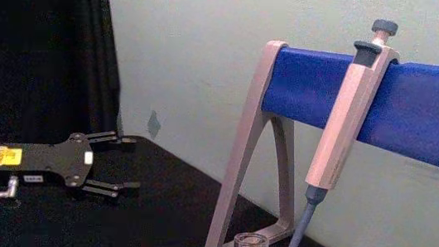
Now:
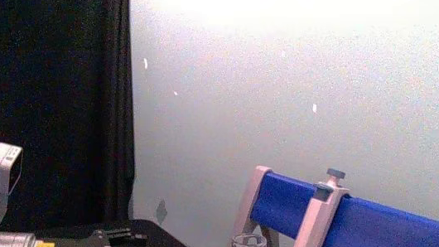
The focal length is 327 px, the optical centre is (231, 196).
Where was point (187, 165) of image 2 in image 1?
[179, 65]
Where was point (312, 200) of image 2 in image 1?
[352, 66]
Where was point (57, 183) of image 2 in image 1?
[32, 95]
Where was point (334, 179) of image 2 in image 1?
[382, 36]
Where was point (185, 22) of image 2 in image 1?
out of view
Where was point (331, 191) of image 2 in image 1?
[379, 51]
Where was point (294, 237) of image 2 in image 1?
[320, 123]
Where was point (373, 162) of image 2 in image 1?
[421, 29]
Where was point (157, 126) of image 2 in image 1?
[141, 20]
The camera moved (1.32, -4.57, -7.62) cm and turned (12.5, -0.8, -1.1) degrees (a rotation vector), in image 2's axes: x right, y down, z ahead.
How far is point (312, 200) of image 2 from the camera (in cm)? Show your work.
Match in image 1: (352, 66)
Lens distortion: small
With the camera's turn undone = (352, 66) rotated by (-12.5, 0.8, 1.1) degrees = (352, 145)
Disparity in y = 145 - 200 = -55 px
Pixels from centre = 145 - 196 = -51 px
Depth = (focal length * move down - pixels from centre * move ahead) / disparity = (327 * (-4.57) - (-51) * (-7.62)) / (-55) = (-1494.39 - 388.62) / (-55) = -1883.01 / (-55) = 34.2 cm
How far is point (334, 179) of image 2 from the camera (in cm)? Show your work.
Match in image 1: (382, 36)
Lens distortion: small
With the camera's turn undone = (382, 36) rotated by (-12.5, 0.8, 1.1) degrees = (378, 119)
Disparity in y = 119 - 179 = -60 px
Pixels from centre = 119 - 196 = -77 px
Depth = (focal length * move down - pixels from centre * move ahead) / disparity = (327 * (-4.57) - (-77) * (-7.62)) / (-60) = (-1494.39 - 586.74) / (-60) = -2081.13 / (-60) = 34.7 cm
